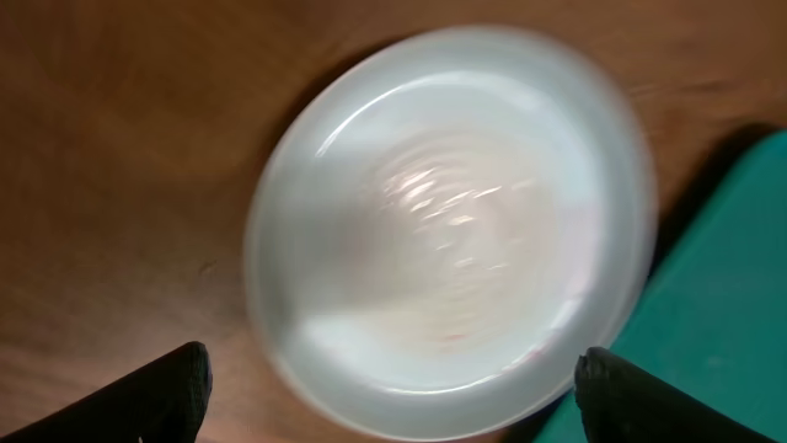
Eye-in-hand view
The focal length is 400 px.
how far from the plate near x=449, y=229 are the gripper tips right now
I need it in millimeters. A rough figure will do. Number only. 89
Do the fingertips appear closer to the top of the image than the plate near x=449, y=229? no
